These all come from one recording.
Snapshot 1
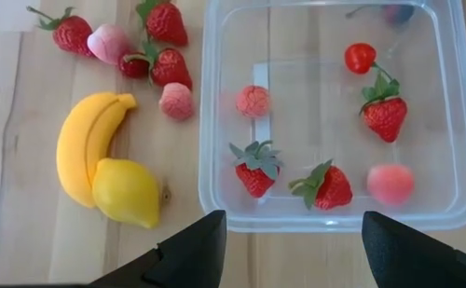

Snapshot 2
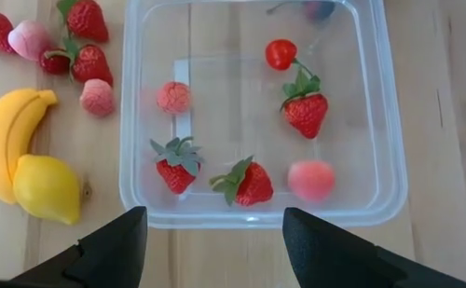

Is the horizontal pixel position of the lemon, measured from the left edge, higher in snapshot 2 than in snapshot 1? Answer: no
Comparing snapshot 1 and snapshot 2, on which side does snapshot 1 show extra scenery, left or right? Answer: left
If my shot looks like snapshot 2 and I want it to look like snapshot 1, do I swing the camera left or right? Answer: left
